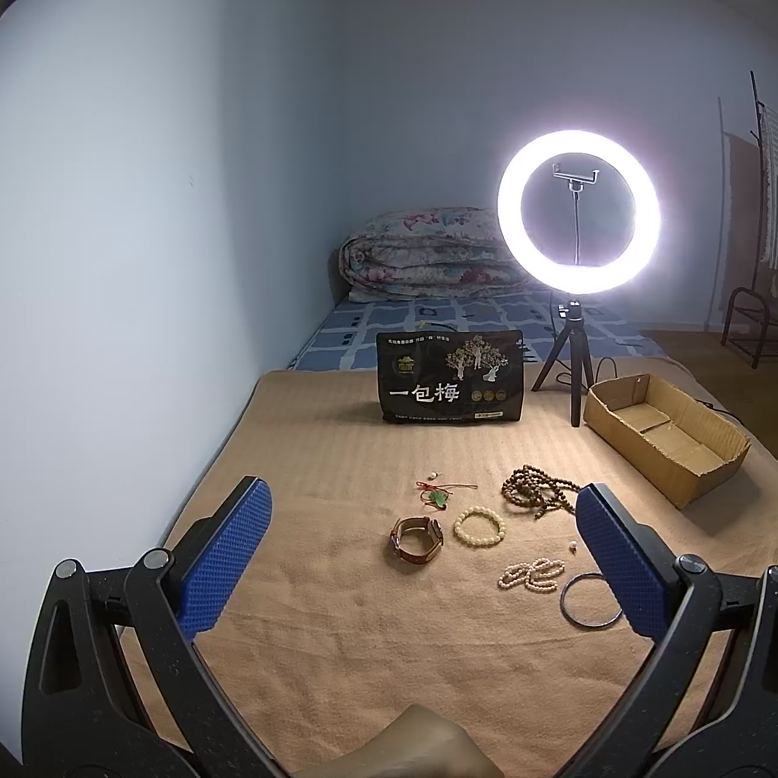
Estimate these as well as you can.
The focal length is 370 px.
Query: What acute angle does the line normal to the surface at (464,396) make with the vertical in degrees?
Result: 71
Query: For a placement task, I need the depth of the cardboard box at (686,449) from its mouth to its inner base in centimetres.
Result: 5.6
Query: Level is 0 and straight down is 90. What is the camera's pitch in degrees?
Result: 28
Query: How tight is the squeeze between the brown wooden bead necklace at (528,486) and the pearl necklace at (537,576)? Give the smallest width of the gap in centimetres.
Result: 7.5
